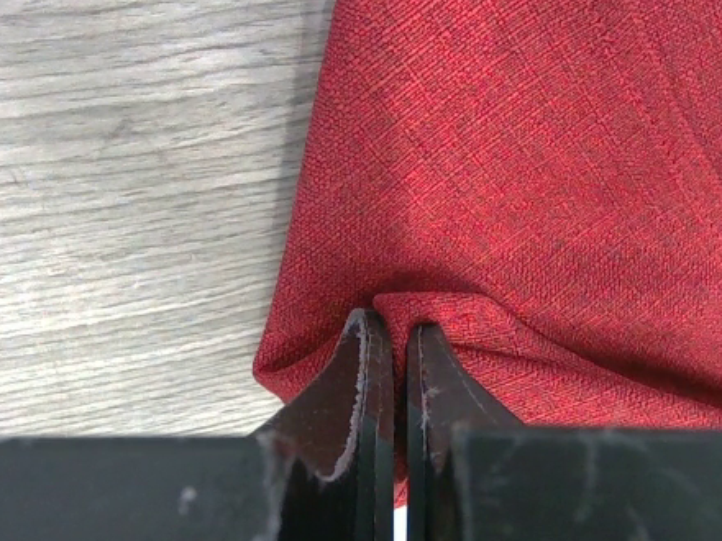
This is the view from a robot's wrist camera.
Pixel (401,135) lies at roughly 14.2 centimeters from the camera.
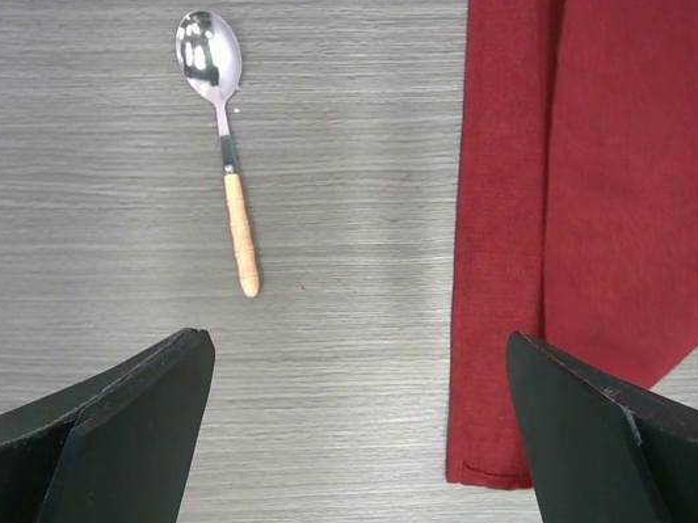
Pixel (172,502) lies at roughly 12.1 centimeters from the camera.
